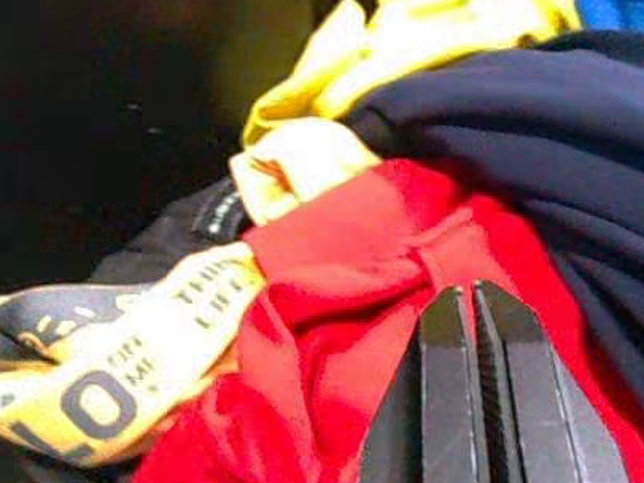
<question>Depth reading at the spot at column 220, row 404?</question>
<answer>about 0.192 meters</answer>
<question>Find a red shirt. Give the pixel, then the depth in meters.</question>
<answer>column 349, row 324, 0.212 meters</answer>
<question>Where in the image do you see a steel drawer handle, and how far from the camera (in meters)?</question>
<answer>no steel drawer handle visible</answer>
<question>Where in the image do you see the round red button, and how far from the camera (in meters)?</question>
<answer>can't see any round red button</answer>
